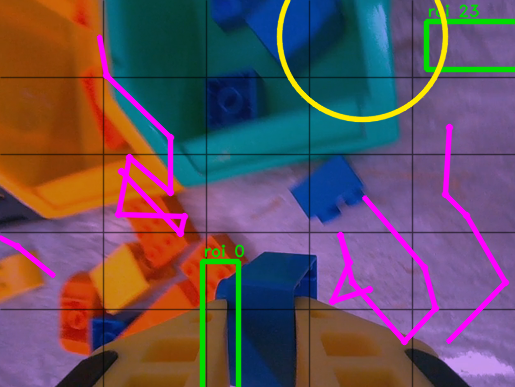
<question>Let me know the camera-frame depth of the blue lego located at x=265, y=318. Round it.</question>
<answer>8cm</answer>
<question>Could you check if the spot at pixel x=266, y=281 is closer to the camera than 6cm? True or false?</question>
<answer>false</answer>
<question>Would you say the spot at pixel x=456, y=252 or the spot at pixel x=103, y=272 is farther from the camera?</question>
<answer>the spot at pixel x=103, y=272</answer>
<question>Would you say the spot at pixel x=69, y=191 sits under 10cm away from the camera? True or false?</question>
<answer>false</answer>
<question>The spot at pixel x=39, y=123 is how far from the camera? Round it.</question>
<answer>23cm</answer>
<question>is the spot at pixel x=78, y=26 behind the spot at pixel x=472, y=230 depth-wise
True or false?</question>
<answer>true</answer>
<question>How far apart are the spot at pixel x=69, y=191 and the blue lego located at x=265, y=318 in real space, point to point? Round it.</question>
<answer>18cm</answer>
